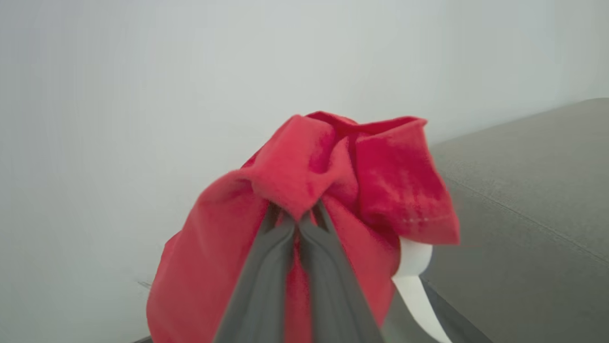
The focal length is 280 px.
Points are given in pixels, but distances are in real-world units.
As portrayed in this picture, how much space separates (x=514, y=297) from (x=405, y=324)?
0.856ft

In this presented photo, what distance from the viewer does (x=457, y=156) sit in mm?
518

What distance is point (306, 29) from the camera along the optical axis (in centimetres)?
40.4

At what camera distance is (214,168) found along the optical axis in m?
0.443

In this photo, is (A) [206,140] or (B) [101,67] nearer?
(B) [101,67]

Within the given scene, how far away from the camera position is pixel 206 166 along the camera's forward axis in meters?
0.435

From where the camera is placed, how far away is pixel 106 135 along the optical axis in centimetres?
34.9

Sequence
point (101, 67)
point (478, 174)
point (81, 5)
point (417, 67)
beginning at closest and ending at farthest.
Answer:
point (81, 5) < point (101, 67) < point (478, 174) < point (417, 67)

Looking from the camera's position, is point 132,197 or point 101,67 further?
point 132,197

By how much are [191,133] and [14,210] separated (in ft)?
0.778

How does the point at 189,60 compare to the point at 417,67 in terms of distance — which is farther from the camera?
the point at 417,67

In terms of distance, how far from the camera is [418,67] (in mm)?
538

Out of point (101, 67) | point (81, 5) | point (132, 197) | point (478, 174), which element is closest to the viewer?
point (81, 5)

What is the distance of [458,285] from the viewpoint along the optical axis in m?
0.491

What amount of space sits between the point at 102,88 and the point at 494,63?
0.778 meters

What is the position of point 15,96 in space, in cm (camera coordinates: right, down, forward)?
(-32.2, -8.3, 28.6)

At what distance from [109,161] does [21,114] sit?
10.6 cm

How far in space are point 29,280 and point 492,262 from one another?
675mm

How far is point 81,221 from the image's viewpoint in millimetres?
383

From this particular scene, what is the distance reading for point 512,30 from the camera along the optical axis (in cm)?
61.3

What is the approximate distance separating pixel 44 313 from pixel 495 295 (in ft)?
2.261

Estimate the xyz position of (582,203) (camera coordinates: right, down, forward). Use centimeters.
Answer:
(38.1, 4.4, 37.7)

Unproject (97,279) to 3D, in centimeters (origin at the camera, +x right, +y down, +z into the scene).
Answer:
(-32.6, 17.1, 43.4)
